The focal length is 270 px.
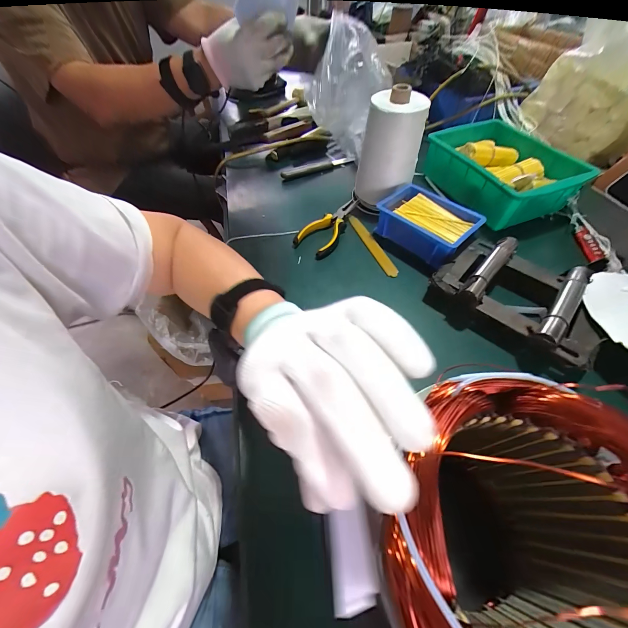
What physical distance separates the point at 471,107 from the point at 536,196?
1.051 feet

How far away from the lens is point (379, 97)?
0.440 m

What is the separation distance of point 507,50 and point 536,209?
45.1 centimetres

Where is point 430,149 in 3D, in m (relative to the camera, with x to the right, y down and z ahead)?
(0.240, -0.339, 0.559)

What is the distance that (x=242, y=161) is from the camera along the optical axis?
0.632 m

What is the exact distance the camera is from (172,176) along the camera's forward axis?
2.950 ft

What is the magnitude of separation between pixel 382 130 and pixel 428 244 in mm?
186

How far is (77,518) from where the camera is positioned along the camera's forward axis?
0.559 feet

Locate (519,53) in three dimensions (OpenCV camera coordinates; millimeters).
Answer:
(477, -604, 630)

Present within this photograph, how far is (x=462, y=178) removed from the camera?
50.1cm

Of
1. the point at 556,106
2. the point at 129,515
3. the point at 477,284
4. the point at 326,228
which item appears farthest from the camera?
the point at 556,106

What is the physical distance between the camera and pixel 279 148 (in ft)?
1.990

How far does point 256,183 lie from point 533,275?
53.9cm

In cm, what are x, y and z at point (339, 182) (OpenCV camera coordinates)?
(5.4, -28.3, 58.5)

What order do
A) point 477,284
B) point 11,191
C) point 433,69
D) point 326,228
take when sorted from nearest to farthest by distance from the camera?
point 11,191 → point 477,284 → point 326,228 → point 433,69

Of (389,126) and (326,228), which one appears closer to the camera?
(389,126)

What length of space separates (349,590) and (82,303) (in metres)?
0.272

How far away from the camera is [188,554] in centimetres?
29.2

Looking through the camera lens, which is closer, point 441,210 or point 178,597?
point 178,597

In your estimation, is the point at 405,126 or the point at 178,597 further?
the point at 405,126

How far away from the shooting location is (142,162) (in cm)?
88.8

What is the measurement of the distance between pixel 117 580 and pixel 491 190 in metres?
0.654

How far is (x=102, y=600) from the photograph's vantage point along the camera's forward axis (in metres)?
0.184
